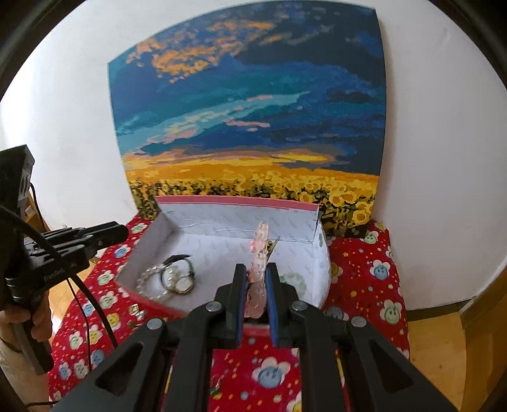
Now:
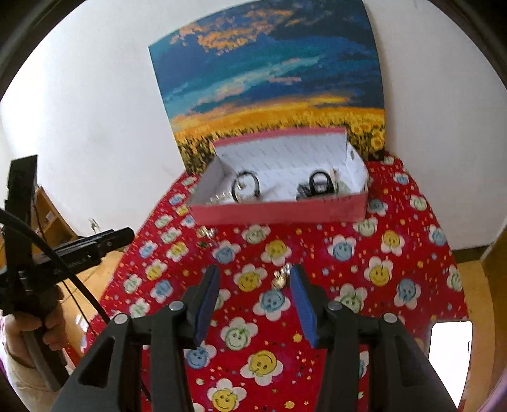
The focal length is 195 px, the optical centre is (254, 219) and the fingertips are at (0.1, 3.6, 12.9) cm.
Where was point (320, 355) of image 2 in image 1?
out of view
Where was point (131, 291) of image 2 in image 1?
[74, 348]
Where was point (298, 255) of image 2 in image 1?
[219, 371]
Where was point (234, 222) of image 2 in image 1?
[163, 310]
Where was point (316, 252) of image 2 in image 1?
[239, 372]
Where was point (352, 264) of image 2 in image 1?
[277, 393]
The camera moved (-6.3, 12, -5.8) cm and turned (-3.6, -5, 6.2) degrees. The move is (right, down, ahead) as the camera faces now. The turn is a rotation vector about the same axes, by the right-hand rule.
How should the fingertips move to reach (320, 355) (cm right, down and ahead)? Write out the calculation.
Same point in image 1: out of view, so can't triangulate
Estimated depth ≈ 14.7 cm
Right of the camera ≈ 6.5 cm
Down from the camera ≈ 13.1 cm
From the fingertips = (right, down, depth) - fingertips = (6.5, 13.1, 14.7) - (0.1, 3.6, 12.9) = (6.4, 9.5, 1.8) cm
Would closing now pinch that exact spot? no
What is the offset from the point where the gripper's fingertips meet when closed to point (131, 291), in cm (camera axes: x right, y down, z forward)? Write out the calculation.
Same point in image 1: (74, 348)
Lens distortion: too large to triangulate
Estimated depth ≈ 25.9 cm
Right of the camera ≈ -20.4 cm
Down from the camera ≈ 11.9 cm
From the fingertips = (right, down, depth) - fingertips = (-20.4, 11.9, 25.9) - (0.1, 3.6, 12.9) = (-20.5, 8.3, 13.0) cm
Would closing now pinch that exact spot? no
